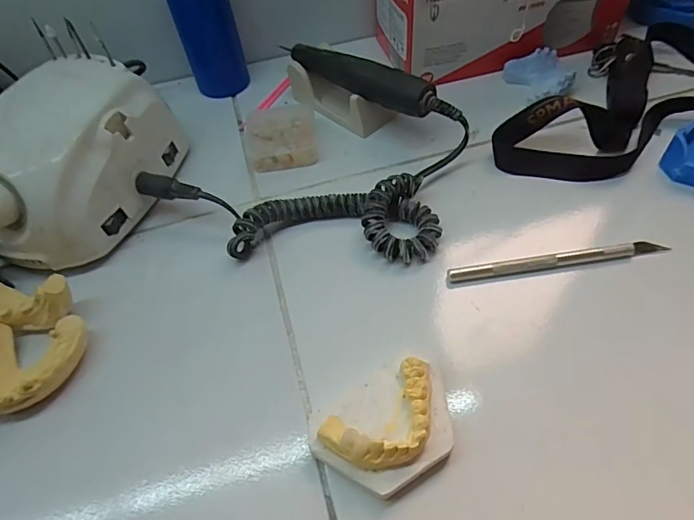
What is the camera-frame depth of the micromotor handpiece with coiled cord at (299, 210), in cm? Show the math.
Edge pixels: (139, 175), (432, 173)
Physical span parallel to the image plane ≈ 21.8 cm
Apparent span = sqrt((432 - 139)^2 + (175 - 173)^2) = 293 px
Focal length ≈ 460 px
Distance from the camera = focal length * physical span / apparent span = 460 * 21.8 / 293 = 34.2 cm
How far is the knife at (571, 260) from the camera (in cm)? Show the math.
Edge pixels: (446, 278), (663, 246)
Physical span parallel to the image plane ≈ 13.8 cm
Apparent span = sqrt((663 - 446)^2 + (278 - 246)^2) = 219 px
Distance from the camera = focal length * physical span / apparent span = 460 * 13.8 / 219 = 29.0 cm
